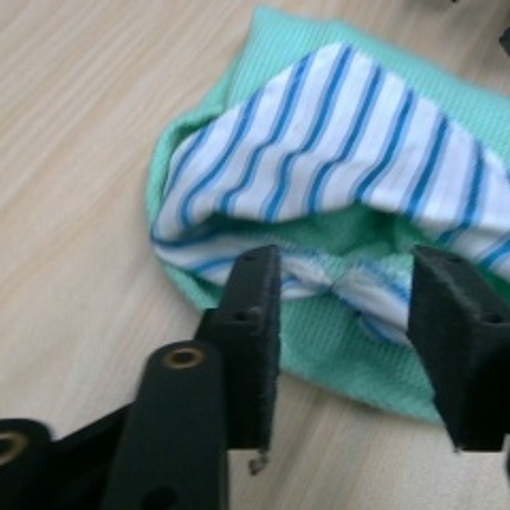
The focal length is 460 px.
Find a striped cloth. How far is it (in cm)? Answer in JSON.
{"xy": [334, 143], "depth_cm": 15.0}
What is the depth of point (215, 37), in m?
0.210
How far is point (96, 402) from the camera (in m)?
0.143
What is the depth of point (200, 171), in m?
0.150
